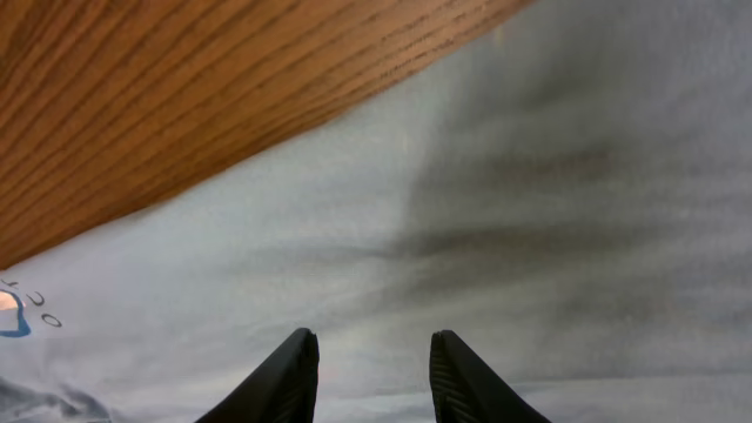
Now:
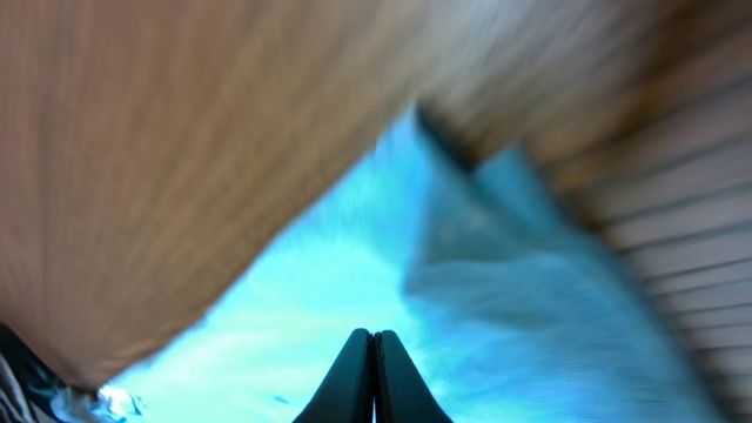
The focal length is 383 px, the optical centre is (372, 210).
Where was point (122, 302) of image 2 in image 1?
[112, 160]
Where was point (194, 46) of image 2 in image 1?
out of view
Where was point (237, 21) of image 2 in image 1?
out of view
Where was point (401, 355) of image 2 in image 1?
on the gripper
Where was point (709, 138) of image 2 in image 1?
out of view
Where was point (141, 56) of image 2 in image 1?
out of view
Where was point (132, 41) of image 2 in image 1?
out of view
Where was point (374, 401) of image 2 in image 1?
on the gripper
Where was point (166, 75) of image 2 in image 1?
out of view
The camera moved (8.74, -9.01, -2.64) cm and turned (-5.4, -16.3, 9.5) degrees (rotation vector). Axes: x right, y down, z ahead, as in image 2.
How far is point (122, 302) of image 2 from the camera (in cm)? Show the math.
Same point in image 1: (112, 160)
Lens distortion: small
Corrected for the turn = (112, 160) rotated by (5.4, 16.3, -9.5) degrees = (240, 162)
Shift in y = 162 - 302 = -140 px
Pixels from centre = 162 - 210 = -48 px
Depth = (focal length * move down - pixels from centre * move ahead) / shift = (383 * (-9.01) - (-48) * (-2.64)) / (-140) = (-3450.83 - 126.72) / (-140) = -3577.55 / (-140) = 25.6 cm
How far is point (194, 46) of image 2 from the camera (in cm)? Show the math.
Same point in image 1: out of view, so can't triangulate
Depth ≈ 11.0 cm
